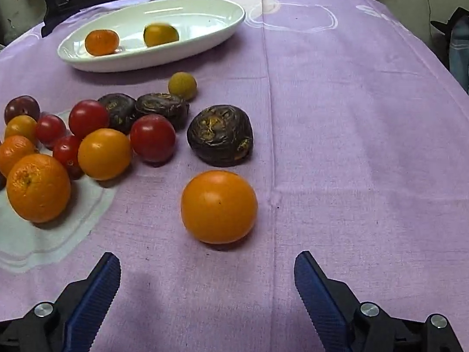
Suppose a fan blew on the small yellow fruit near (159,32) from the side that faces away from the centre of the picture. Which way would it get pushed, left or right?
Right.
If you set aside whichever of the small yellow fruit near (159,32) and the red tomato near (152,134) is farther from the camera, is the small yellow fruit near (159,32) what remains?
No.
